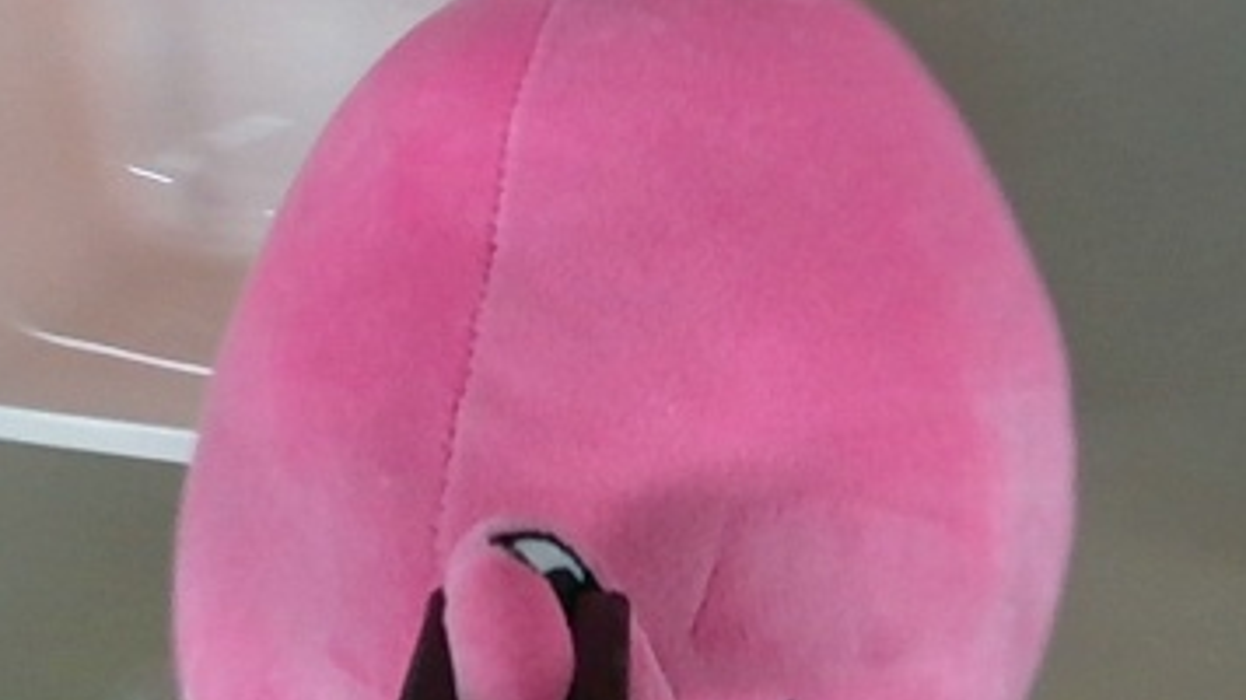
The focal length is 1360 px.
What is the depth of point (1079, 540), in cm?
49.5
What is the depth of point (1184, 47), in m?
0.444
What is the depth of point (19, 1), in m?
0.516
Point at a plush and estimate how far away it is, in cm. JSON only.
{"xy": [645, 271], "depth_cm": 18.8}
